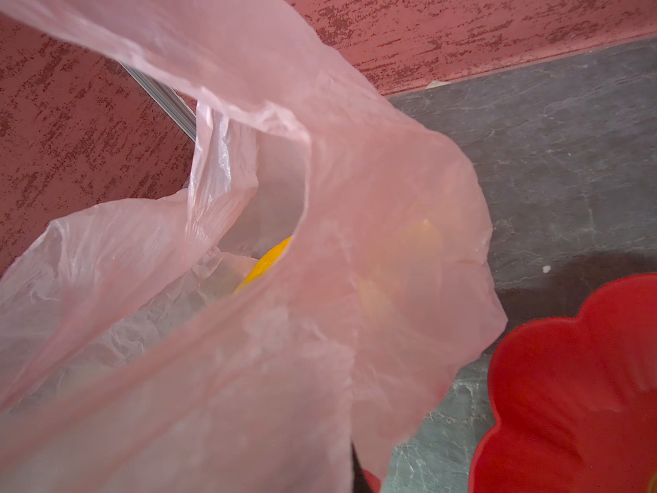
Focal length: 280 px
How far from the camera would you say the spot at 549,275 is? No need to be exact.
27 cm.

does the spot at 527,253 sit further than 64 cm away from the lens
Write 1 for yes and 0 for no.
0

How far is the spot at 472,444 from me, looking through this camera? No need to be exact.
23 cm.

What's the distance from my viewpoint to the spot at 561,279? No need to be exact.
26 cm.

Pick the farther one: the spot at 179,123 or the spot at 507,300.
The spot at 179,123.

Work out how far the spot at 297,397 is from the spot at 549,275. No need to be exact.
29 cm.

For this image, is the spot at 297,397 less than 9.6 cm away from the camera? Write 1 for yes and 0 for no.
1

